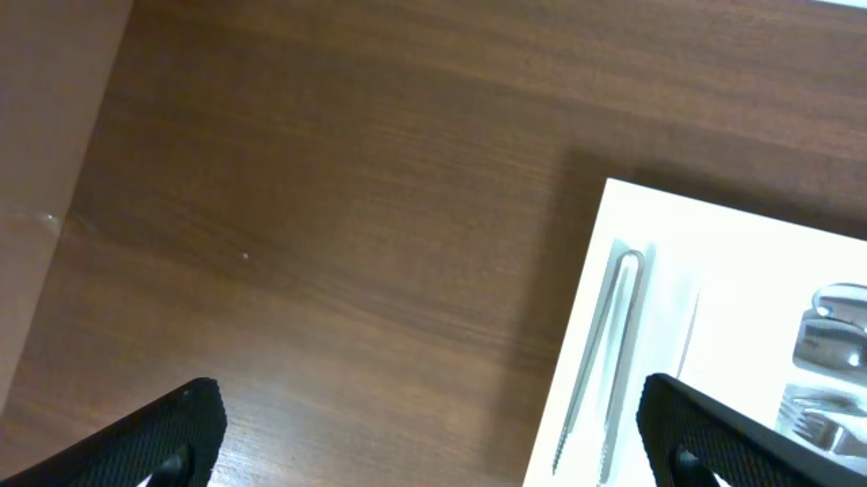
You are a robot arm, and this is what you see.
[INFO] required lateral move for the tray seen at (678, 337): right
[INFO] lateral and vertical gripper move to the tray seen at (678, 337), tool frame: right 22.9 cm and down 18.8 cm
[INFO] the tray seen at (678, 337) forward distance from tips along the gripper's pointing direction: 26.2 cm
